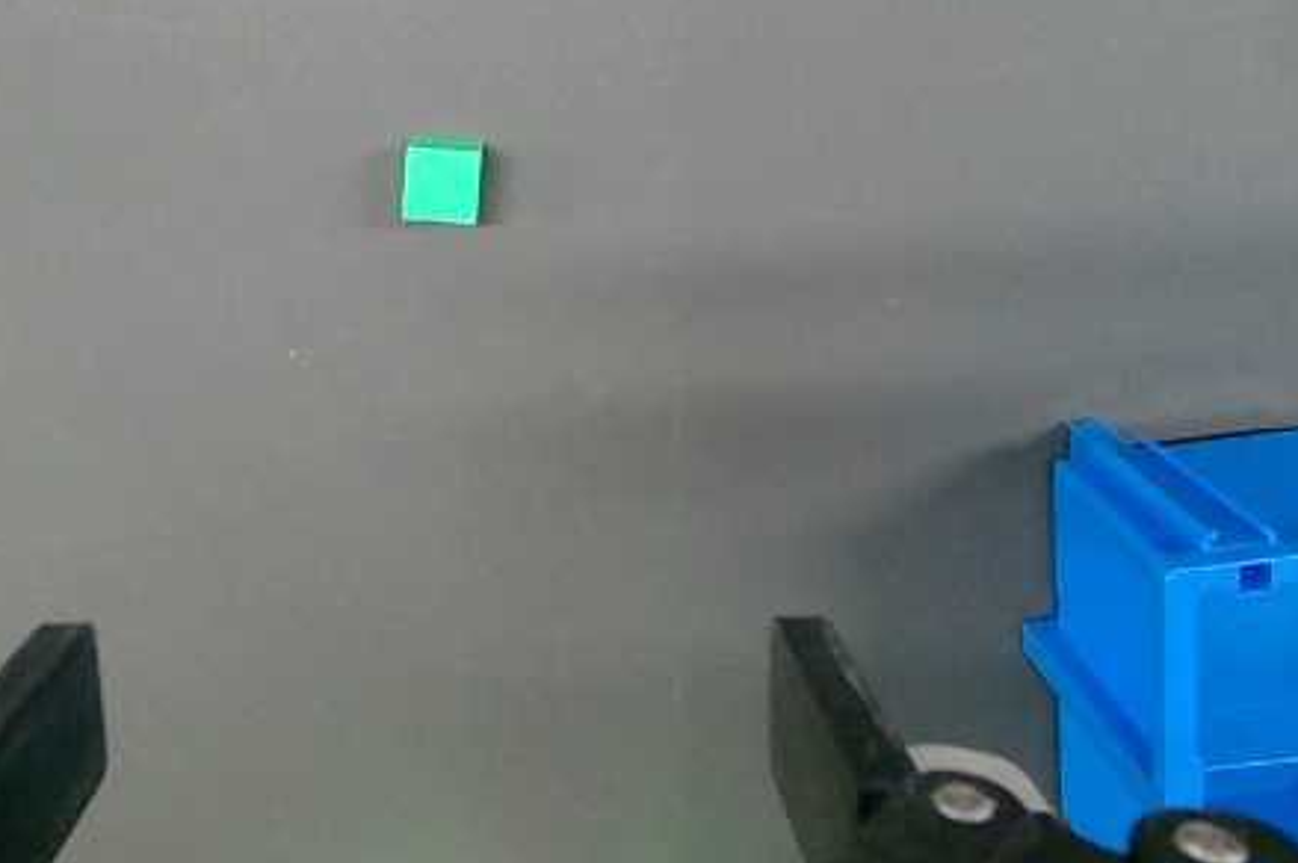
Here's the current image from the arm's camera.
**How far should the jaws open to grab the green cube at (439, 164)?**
Maybe 3.5 cm.

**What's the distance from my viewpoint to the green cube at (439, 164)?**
I'd say 53.6 cm.

